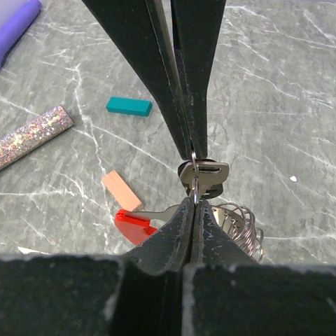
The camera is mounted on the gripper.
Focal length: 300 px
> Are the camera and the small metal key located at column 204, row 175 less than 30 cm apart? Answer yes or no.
yes
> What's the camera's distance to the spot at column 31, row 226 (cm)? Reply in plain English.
The camera's distance to the spot at column 31, row 226 comes out to 46.4 cm.
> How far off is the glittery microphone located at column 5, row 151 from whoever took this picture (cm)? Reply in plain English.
The estimated depth of the glittery microphone located at column 5, row 151 from the camera is 50.8 cm.
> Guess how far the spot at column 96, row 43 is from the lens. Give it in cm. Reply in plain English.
Relative to the camera, the spot at column 96, row 43 sits at a depth of 65.6 cm.
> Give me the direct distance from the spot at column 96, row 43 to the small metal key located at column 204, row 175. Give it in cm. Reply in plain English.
A string stretched from the spot at column 96, row 43 to the small metal key located at column 204, row 175 would measure 60.0 cm.
